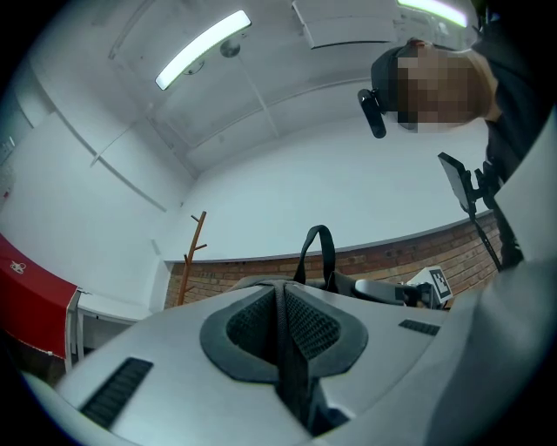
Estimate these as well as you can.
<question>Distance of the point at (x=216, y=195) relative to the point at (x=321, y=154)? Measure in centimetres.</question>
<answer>Around 130.1 cm, point to point.</answer>
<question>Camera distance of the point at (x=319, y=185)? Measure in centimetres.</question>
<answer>98.6 cm from the camera.</answer>
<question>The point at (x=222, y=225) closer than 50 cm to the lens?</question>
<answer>no</answer>
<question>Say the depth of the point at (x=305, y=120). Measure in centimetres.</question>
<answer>149.6 cm, roughly.</answer>
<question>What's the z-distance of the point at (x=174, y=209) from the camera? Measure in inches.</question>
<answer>I'd say 68.6 in.</answer>
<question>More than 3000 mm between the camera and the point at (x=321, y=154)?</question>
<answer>no</answer>
